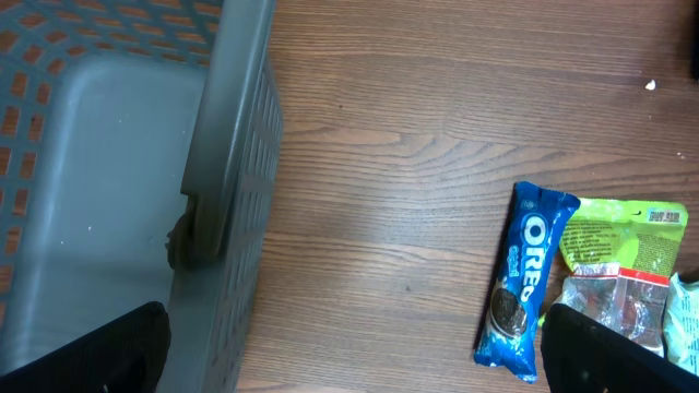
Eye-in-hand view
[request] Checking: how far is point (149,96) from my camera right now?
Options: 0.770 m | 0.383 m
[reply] 0.383 m
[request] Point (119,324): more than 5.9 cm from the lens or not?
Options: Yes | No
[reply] Yes
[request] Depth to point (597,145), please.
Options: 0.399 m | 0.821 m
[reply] 0.399 m
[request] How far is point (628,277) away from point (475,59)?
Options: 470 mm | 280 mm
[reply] 280 mm
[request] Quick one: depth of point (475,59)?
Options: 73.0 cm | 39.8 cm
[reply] 39.8 cm
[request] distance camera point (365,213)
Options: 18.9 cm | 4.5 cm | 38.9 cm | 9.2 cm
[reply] 38.9 cm
